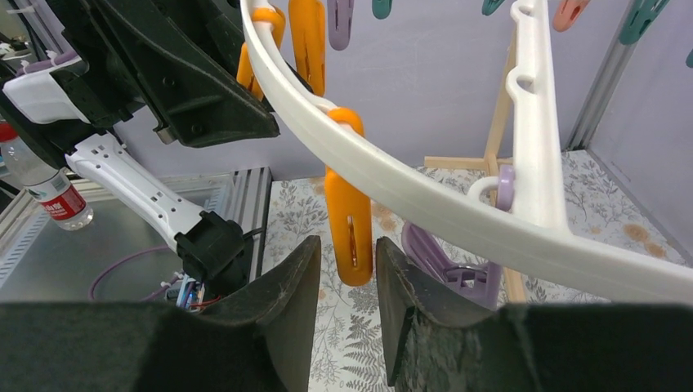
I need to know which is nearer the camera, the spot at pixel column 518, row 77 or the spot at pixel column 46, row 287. The spot at pixel column 518, row 77
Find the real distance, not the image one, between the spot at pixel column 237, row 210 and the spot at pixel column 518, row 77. 66.3 cm
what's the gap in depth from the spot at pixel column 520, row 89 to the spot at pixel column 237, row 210 59.6 cm
